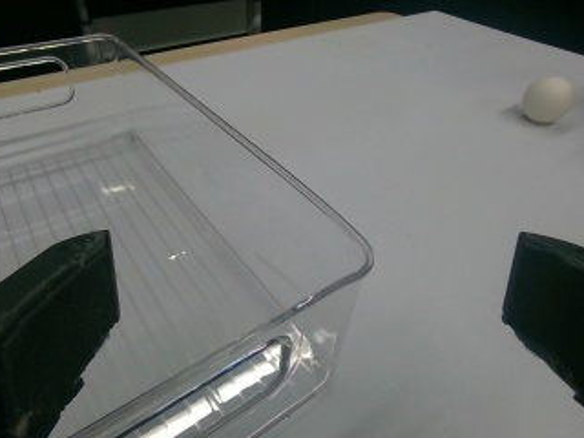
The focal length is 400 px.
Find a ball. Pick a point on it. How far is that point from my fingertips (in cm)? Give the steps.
Where the fingertips would meet: pixel (309, 245), depth ≈ 11.4 cm
Ball: pixel (548, 101), depth ≈ 34.8 cm
Ahead = object depth - fingertip depth = 34.8 - 11.4 = 23.4 cm
Right of the fingertips ≈ 23.2 cm
Down from the fingertips ≈ -11.2 cm
Distance = √(ahead² + right² + down²) = √(23.4² + 23.2² + (-11.2)²) = 34.8 cm
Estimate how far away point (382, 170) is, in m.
0.31
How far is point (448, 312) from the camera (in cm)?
21.1
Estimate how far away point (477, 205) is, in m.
0.28
